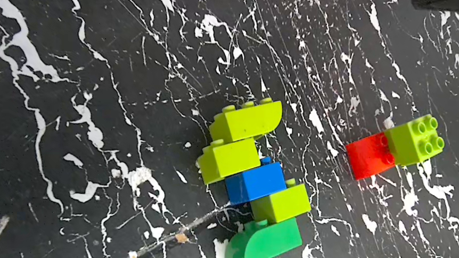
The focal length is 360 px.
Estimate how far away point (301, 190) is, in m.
0.254
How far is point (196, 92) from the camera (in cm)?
26.3
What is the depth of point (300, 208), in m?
0.251
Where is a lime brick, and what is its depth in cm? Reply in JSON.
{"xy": [251, 121], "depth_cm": 24.4}
